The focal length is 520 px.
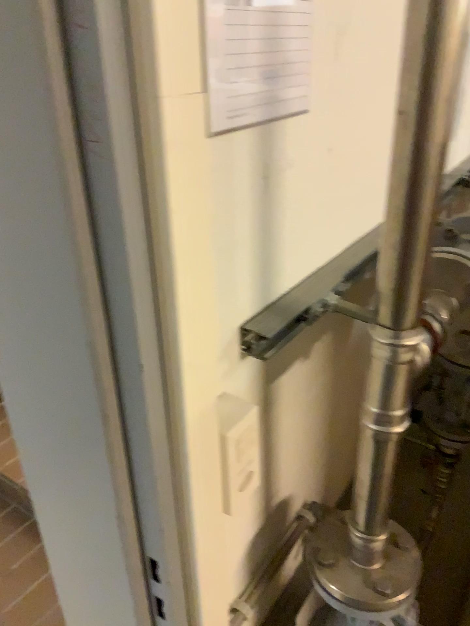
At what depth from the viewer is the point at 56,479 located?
69cm

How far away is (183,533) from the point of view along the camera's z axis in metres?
0.64

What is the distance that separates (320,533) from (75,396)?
470mm

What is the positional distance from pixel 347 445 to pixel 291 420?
16.3 inches

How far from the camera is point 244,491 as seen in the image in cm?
71

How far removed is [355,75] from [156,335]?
56cm

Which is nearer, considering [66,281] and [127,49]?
[127,49]

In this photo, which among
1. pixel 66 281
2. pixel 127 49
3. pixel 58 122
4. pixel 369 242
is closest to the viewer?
pixel 127 49

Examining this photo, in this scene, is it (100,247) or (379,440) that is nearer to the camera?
(100,247)

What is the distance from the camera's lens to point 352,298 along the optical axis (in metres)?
0.91

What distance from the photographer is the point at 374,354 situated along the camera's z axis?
0.62 metres

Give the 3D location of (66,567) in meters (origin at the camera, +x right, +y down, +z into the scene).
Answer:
(-0.25, 0.39, 0.79)

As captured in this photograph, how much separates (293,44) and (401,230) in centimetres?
30

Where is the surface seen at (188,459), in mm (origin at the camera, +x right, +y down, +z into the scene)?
(-51, 173, 590)

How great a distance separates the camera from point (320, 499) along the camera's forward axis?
1.21 meters

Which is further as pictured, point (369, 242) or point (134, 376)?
point (369, 242)

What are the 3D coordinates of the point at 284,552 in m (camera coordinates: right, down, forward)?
(0.10, 0.48, 1.02)

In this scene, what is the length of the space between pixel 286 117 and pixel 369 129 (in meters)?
0.30

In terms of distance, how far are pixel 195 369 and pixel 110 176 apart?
0.22 metres

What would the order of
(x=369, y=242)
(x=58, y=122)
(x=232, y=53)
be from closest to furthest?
1. (x=58, y=122)
2. (x=232, y=53)
3. (x=369, y=242)

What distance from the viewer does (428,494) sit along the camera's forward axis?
1.59 meters

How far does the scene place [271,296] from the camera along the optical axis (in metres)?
0.76

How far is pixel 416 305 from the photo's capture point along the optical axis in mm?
714
